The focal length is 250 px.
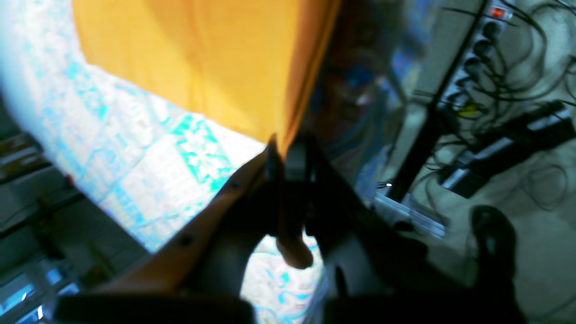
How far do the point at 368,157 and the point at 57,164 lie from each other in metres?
0.96

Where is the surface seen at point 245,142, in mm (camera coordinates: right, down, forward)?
(-41, -19, 214)

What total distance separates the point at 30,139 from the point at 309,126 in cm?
110.9

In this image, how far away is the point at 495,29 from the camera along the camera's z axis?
59.5cm

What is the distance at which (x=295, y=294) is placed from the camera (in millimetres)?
276

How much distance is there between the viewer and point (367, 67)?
0.14m

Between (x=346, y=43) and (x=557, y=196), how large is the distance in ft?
3.05

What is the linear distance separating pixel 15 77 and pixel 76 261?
1.91 m

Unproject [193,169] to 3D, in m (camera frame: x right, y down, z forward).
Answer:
(-0.121, 0.007, 0.299)

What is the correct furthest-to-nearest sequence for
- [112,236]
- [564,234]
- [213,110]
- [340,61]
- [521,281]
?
[112,236] > [521,281] > [564,234] > [213,110] > [340,61]

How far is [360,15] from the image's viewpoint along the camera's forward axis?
125 millimetres

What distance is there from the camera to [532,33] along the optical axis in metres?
0.58

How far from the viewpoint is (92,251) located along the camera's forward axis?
196.0 centimetres

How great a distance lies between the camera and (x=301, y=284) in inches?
10.39

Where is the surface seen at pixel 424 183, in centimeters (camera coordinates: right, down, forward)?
(48.2, 6.9, 88.8)

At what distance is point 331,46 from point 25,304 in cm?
318.5

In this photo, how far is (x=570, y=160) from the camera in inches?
25.22

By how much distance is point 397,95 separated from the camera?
0.492ft

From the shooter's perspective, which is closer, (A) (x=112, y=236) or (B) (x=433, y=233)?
(B) (x=433, y=233)

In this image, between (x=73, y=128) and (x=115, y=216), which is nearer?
(x=73, y=128)

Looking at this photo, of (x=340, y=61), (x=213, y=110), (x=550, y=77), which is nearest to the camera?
(x=340, y=61)

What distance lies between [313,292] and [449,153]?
730 mm

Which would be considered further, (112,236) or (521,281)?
(112,236)
